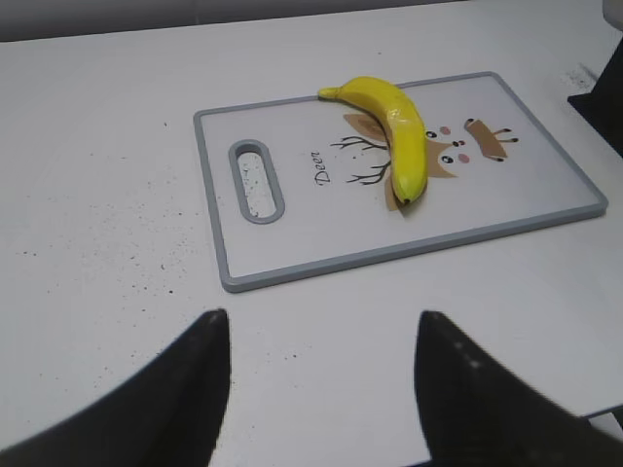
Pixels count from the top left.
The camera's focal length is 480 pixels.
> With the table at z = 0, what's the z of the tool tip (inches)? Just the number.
9.1
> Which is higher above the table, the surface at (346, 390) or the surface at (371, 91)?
surface at (371, 91)
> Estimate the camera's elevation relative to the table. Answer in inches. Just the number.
13.6
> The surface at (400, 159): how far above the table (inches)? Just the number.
1.3
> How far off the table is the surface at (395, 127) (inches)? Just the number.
1.3
